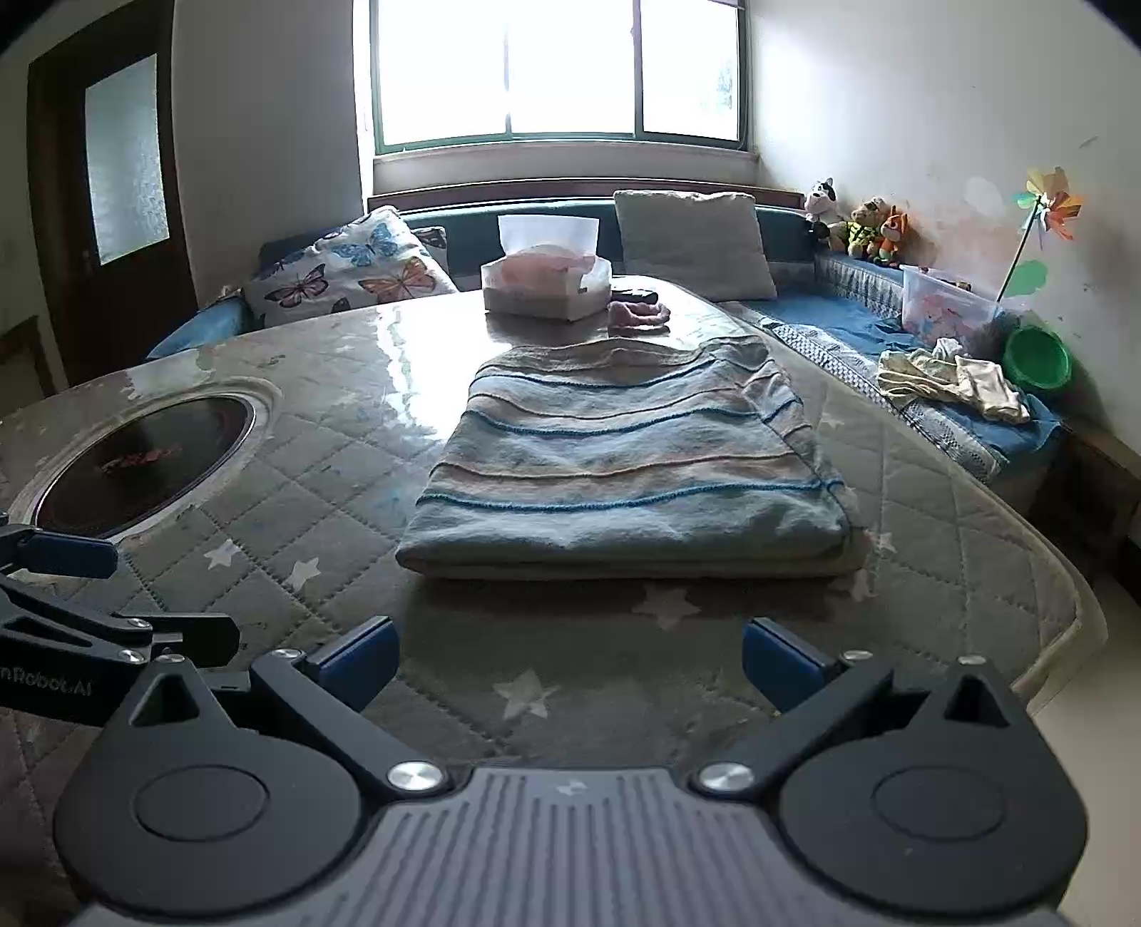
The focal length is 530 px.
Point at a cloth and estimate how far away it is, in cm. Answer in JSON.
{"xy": [620, 455], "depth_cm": 25.4}
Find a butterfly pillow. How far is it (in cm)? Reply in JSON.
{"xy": [370, 262], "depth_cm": 146.2}
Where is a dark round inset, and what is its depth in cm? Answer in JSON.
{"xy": [160, 455], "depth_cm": 33.5}
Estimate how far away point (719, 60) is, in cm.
213.6
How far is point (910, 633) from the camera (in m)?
0.182
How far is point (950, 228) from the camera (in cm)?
136.7
